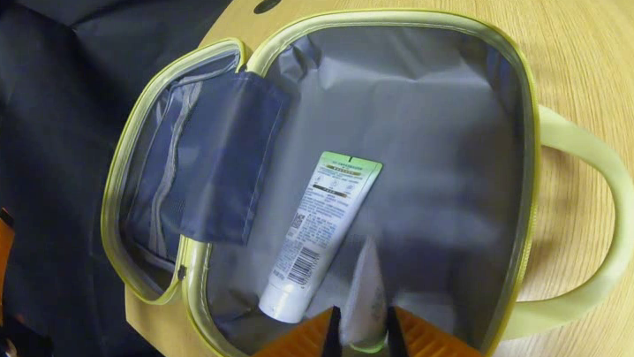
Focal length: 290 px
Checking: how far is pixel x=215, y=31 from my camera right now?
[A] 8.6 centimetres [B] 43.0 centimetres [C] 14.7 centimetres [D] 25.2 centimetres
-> [B]
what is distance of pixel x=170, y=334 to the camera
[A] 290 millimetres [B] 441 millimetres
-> [A]
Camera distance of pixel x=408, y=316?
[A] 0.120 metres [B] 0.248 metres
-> [A]
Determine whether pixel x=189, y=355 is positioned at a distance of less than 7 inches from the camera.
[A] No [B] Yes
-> [A]
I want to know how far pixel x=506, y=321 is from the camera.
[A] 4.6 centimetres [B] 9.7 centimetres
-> [B]
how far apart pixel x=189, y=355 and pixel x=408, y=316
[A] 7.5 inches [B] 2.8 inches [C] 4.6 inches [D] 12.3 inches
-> [D]
